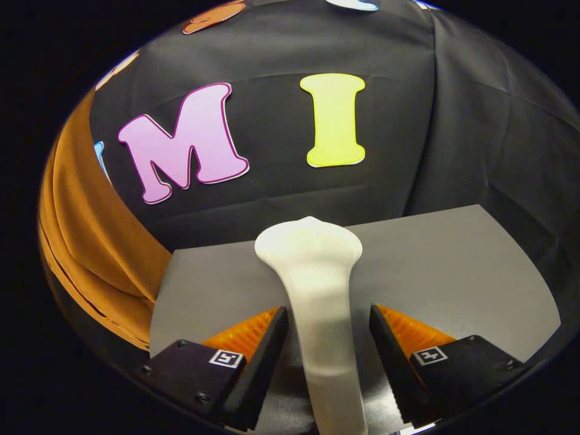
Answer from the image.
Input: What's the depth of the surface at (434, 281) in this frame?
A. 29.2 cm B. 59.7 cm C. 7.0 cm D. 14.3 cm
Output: D.
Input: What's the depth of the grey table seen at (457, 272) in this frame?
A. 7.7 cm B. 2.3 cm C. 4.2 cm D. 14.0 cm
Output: D.
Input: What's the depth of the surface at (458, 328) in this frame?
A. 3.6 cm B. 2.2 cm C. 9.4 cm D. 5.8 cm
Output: C.
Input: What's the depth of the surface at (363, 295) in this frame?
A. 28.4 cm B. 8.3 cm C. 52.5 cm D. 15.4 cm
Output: D.
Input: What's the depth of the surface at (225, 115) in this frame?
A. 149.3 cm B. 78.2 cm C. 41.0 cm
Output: C.
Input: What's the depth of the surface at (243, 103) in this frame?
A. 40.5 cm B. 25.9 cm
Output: A.
